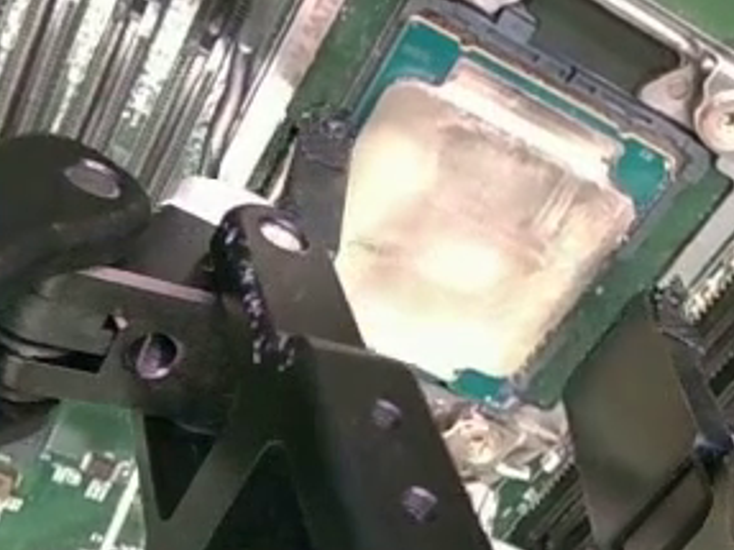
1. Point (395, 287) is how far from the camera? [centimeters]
15.8 cm
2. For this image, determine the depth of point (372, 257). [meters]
0.155 m
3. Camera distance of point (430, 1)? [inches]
5.5 in
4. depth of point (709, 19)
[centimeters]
14.3 cm
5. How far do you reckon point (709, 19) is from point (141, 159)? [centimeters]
8.5 cm
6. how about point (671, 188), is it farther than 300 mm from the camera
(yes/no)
No
